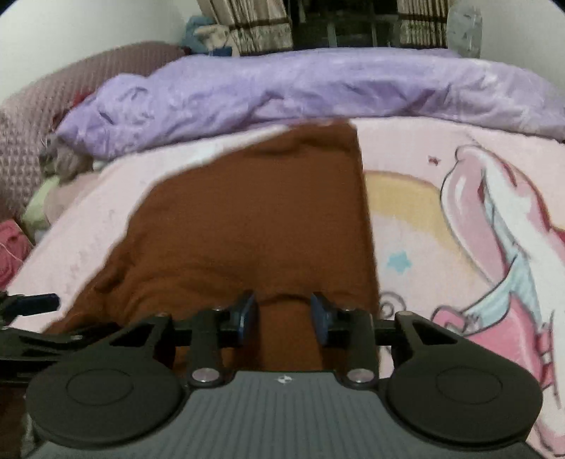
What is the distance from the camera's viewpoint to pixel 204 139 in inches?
22.81

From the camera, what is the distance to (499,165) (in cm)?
32.7

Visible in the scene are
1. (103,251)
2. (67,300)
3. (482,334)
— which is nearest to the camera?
(482,334)

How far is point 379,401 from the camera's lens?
4.7cm

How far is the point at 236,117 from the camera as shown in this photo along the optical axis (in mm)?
566

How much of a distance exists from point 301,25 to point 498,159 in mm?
3253

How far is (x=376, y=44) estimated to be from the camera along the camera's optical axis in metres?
2.610

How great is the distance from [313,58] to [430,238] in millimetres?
746

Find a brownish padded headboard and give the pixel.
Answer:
[31,117]

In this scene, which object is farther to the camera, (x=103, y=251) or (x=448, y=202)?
(x=103, y=251)

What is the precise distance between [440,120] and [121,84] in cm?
116.6

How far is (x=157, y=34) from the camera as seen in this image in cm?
162.1

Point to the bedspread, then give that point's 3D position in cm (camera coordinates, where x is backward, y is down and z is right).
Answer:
[459,219], at (-27.1, -2.2, 21.2)

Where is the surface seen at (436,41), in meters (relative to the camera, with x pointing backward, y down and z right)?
(-1.593, -1.784, 1.374)

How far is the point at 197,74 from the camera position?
1.209 m

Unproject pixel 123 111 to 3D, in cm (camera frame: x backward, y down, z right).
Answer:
(-73.0, -44.8, -57.9)

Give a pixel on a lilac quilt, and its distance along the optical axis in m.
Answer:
(300,88), 0.558 m

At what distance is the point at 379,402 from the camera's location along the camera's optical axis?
0.047 meters

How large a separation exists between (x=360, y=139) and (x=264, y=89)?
30.3cm

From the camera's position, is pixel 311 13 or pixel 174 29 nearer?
pixel 174 29
